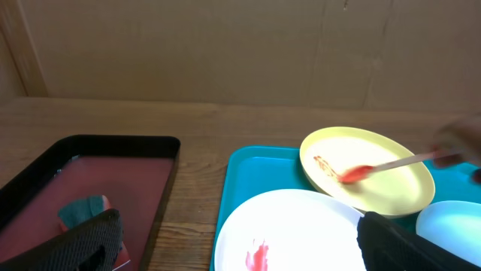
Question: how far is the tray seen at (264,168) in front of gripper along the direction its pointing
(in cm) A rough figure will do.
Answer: Still 26 cm.

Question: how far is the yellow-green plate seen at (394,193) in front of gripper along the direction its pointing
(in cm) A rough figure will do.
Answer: Still 20 cm.

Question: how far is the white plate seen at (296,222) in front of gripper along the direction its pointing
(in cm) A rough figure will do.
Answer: Still 15 cm.

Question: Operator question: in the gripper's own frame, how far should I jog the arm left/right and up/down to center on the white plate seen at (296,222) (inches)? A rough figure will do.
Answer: To line the gripper up with the white plate seen at (296,222) in its own frame, it should move 3 in right and 6 in down.

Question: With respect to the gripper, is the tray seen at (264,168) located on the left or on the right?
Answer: The tray seen at (264,168)? right.

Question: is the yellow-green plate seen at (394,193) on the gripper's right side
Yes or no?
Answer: Yes.

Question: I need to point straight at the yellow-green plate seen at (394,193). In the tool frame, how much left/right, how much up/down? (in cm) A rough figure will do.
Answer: It's 22 cm right and 15 cm down in the gripper's frame.

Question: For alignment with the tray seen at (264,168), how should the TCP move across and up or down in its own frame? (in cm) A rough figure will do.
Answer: The alignment correction needed for the tray seen at (264,168) in the tool frame is 4 cm right and 15 cm down.

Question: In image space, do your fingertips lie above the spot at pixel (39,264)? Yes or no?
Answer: Yes.

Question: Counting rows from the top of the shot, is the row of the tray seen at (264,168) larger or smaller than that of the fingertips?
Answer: The row number is smaller for the tray seen at (264,168).

